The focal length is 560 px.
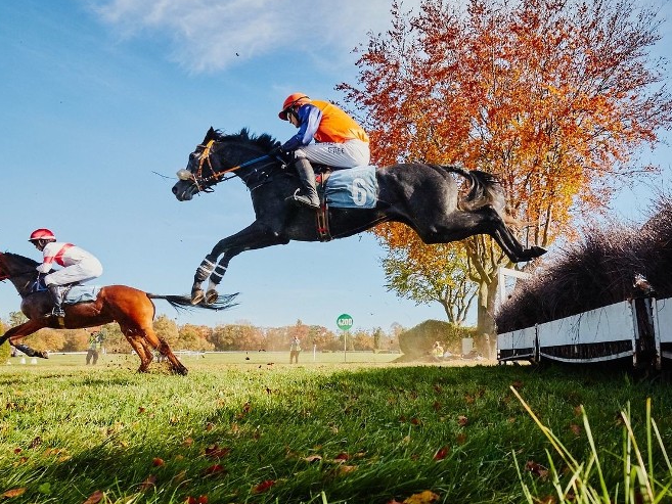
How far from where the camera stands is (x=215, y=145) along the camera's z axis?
7798 mm

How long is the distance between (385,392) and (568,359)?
10.1 ft

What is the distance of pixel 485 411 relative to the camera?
4.33m

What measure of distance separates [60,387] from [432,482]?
643cm

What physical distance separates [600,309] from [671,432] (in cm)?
367

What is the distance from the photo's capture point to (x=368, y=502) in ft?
7.07

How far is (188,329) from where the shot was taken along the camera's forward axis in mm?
47537

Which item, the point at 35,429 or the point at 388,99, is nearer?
the point at 35,429

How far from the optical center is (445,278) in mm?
29943

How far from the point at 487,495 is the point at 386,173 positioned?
5272 mm

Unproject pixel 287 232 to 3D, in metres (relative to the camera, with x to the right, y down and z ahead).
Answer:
(-0.62, -0.25, 7.22)

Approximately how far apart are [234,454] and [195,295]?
475cm

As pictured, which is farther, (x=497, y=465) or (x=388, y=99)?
(x=388, y=99)

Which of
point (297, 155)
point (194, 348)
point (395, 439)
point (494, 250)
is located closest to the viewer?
point (395, 439)

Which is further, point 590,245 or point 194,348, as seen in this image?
point 194,348

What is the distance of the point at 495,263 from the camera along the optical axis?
20.3 m

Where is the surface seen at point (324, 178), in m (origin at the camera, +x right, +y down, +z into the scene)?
(-0.14, -0.94, 7.07)

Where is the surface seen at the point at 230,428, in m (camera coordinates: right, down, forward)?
(-0.69, 1.16, 3.70)

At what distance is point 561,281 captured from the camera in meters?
7.77

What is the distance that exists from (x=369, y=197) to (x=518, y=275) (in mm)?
4496

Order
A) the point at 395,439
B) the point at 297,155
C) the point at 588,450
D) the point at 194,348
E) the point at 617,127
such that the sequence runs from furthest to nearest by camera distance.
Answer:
the point at 194,348 → the point at 617,127 → the point at 297,155 → the point at 395,439 → the point at 588,450

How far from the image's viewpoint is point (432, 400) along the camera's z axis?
511 centimetres

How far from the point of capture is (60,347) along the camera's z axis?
4938cm
